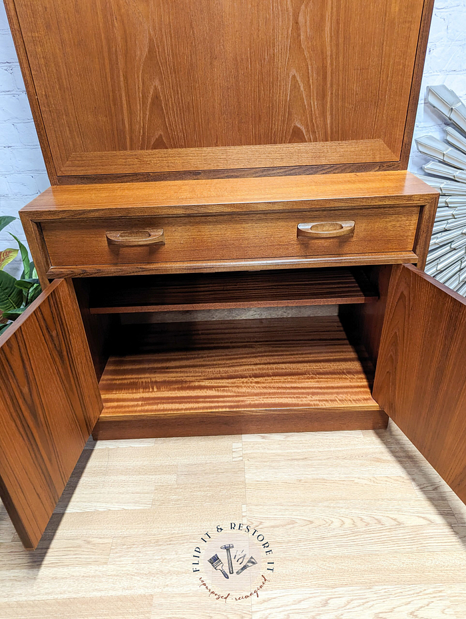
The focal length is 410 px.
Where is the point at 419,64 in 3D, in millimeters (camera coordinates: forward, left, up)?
(968, -443, 584)

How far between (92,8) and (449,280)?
1334 mm

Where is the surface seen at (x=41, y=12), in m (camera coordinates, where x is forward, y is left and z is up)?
(0.92, 0.43, 0.67)

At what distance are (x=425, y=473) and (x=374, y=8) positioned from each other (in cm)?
114

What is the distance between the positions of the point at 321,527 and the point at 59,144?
45.0 inches

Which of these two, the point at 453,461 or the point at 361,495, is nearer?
the point at 453,461

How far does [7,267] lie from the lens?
154 cm

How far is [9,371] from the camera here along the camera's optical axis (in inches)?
29.2

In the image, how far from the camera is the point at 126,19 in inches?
36.4

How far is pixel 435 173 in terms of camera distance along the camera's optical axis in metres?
1.32

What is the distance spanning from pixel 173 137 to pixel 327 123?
39 cm

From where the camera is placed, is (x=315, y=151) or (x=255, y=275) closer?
(x=315, y=151)

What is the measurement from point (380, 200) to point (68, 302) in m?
0.78

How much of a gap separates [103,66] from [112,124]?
126 mm

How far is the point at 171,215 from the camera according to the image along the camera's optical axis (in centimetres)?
94

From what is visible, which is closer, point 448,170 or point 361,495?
point 361,495

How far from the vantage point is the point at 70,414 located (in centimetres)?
98

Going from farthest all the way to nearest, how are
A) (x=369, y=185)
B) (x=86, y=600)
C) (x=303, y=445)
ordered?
(x=303, y=445) → (x=369, y=185) → (x=86, y=600)

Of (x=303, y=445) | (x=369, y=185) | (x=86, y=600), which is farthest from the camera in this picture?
(x=303, y=445)

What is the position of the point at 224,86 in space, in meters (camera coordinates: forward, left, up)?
(0.99, 0.02, 0.55)

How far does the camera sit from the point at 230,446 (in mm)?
1182

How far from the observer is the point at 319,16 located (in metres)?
0.93

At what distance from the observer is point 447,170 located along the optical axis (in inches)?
51.1
